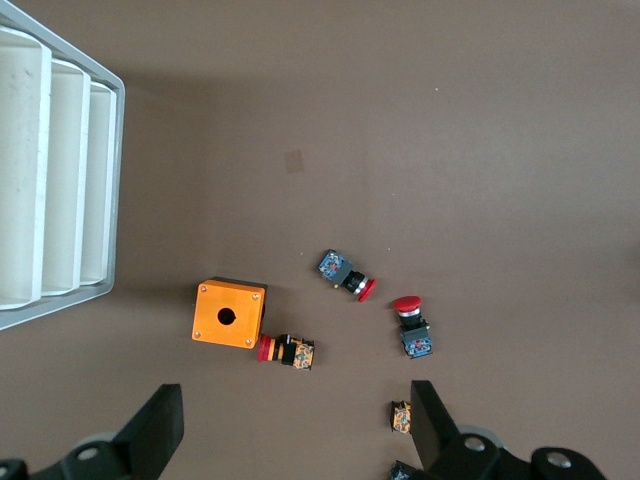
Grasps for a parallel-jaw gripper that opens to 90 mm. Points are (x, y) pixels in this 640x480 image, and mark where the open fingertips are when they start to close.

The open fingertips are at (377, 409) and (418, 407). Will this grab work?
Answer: Yes

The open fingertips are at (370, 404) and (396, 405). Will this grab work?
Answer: No

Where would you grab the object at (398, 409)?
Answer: [[384, 413], [410, 414]]

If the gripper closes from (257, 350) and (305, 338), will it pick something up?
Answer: No

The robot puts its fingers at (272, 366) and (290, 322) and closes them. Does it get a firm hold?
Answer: Yes

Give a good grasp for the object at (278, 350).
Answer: [[280, 371], [288, 319]]

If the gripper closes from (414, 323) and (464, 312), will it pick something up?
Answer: No

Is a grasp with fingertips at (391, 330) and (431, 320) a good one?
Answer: Yes

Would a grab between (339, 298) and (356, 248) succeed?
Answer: Yes

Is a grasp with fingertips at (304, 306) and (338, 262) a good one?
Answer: No

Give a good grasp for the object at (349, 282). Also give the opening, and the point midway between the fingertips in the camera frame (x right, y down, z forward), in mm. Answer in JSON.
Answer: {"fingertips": [[333, 290], [358, 258]], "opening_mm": 55, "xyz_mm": [31, 41, 528]}

